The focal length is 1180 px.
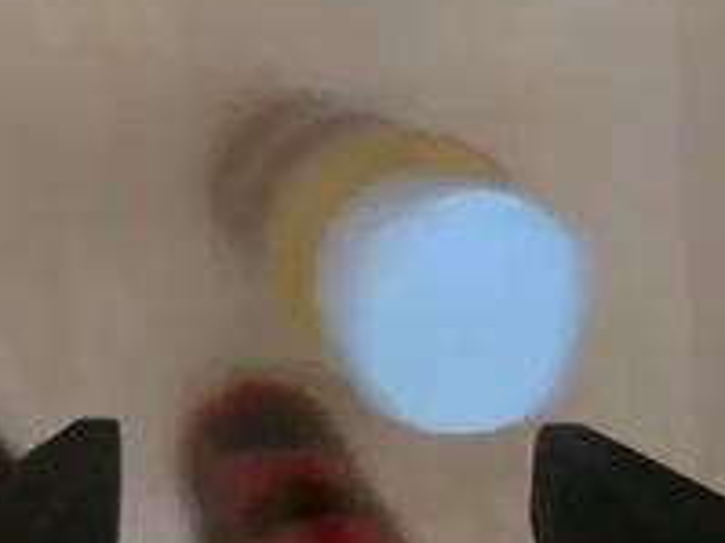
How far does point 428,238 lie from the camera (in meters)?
0.13

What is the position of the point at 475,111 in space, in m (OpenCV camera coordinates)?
(0.020, -0.030, 0.228)

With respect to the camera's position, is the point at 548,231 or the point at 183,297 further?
the point at 183,297

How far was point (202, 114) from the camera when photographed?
21.4 centimetres

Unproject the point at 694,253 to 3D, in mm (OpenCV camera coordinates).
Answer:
(65, -4, 246)

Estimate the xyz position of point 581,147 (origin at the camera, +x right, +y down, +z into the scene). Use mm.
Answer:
(41, -24, 235)

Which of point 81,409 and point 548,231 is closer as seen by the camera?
point 548,231

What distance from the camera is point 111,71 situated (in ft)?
0.68

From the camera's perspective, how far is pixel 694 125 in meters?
0.24

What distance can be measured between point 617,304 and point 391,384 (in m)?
0.12

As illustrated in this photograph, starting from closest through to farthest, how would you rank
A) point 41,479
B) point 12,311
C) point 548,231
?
point 41,479, point 548,231, point 12,311

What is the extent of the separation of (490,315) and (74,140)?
10.7cm

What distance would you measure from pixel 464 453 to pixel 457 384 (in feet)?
0.38

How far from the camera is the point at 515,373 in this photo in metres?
0.13

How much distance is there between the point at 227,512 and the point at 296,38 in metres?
0.09

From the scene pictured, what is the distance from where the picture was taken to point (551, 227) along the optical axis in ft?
0.42

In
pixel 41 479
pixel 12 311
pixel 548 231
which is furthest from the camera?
pixel 12 311

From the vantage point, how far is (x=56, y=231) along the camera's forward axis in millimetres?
212

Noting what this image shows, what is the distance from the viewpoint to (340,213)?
14.2cm

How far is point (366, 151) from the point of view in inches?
6.08

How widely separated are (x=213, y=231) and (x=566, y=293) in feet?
0.34

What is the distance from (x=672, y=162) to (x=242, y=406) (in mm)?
97
